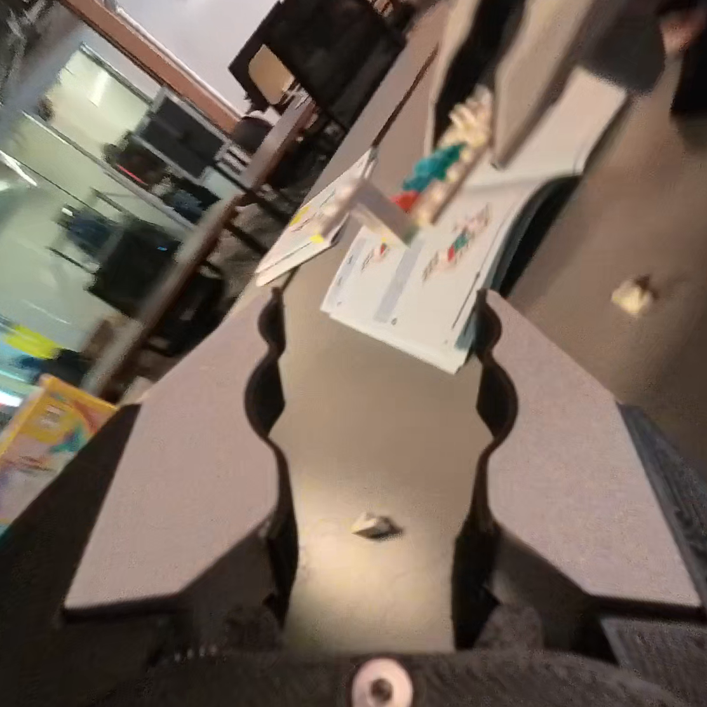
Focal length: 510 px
Operator: Guess how far the point at (568, 139) is from the lens.
Robot: 10.9in
Operator: The point at (423, 551) — depth?
Robot: 8.2in
Operator: Say the depth of the point at (478, 684).
Robot: 2.0in
Operator: What's the camera depth reading for the point at (548, 321)?
Robot: 8.6in
Operator: Does the gap between the lens and the point at (397, 538) exceed 5in?
Robot: Yes
Operator: what is distance of the point at (458, 571) to the camera
Robot: 7.4in
